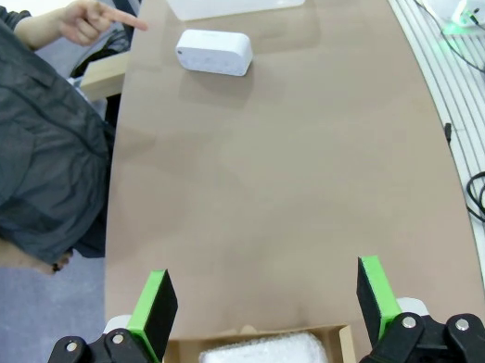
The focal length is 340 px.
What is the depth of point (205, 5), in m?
0.647
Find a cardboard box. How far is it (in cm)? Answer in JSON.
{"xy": [181, 358], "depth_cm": 44.3}
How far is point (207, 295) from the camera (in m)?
0.475
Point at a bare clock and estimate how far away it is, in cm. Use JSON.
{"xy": [213, 52], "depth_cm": 56.9}
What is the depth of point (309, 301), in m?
0.456
